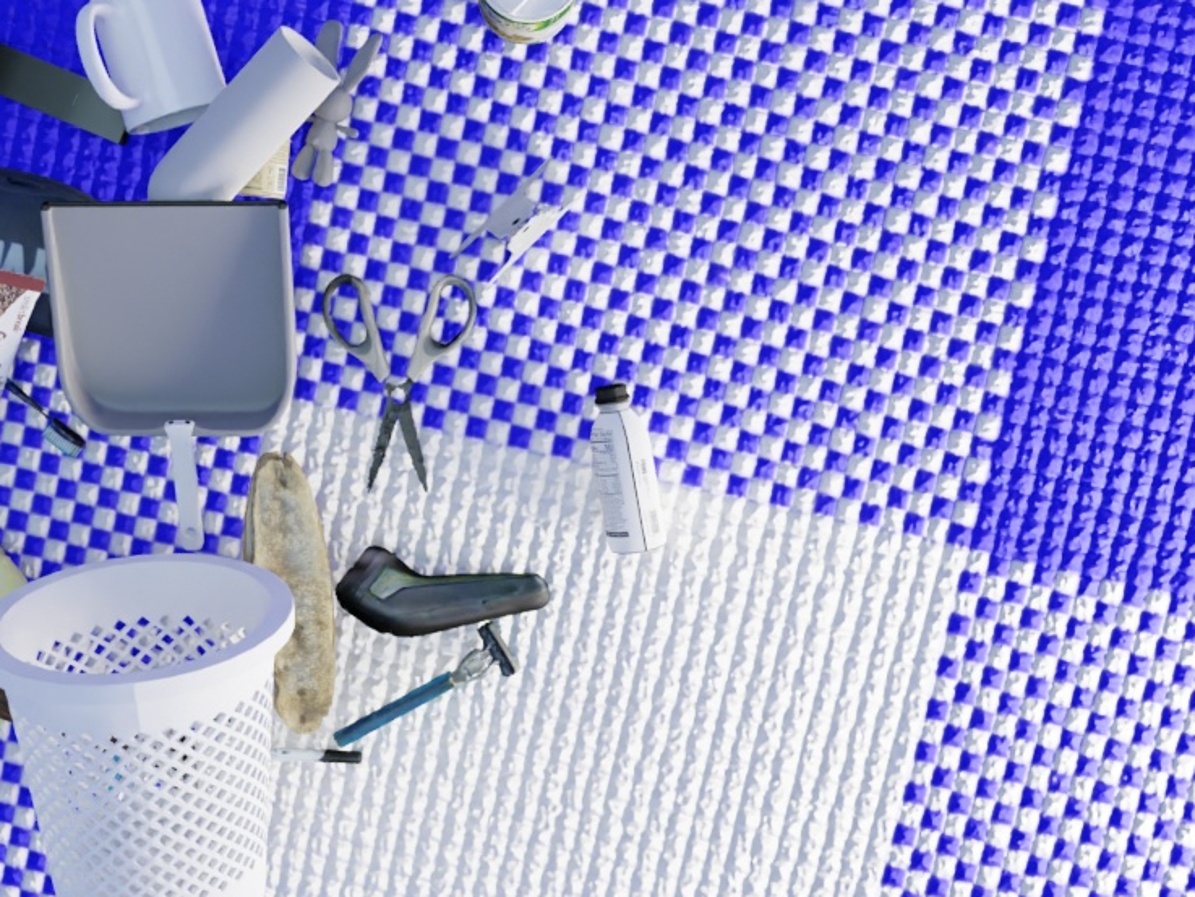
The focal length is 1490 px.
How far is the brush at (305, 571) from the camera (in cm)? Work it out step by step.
Opposite edges: (261, 455), (319, 727)
Real size parallel to the image plane ≈ 19.0 cm
Size in the image = √((319 − 261)² + (727 − 455)²) = 278 px
Depth = focal length × real size / size in the image = 1490 × 19.0 / 278 = 101.8 cm
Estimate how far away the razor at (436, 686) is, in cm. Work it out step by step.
Opposite edges: (332, 738), (507, 649)
Real size parallel to the image plane ≈ 14.1 cm
Size in the image = √((507 − 332)² + (738 − 649)²) = 196 px
Depth = focal length × real size / size in the image = 1490 × 14.1 / 196 = 107.2 cm
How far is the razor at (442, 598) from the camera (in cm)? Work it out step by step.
Opposite edges: (345, 572), (545, 606)
Real size parallel to the image plane ≈ 14.2 cm
Size in the image = √((545 − 345)² + (606 − 572)²) = 203 px
Depth = focal length × real size / size in the image = 1490 × 14.2 / 203 = 104.2 cm
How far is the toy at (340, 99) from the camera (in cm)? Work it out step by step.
Opposite edges: (339, 23), (297, 180)
Real size parallel to the image plane ≈ 11.2 cm
Size in the image = √((339 − 297)² + (180 − 23)²) = 163 px
Depth = focal length × real size / size in the image = 1490 × 11.2 / 163 = 102.4 cm
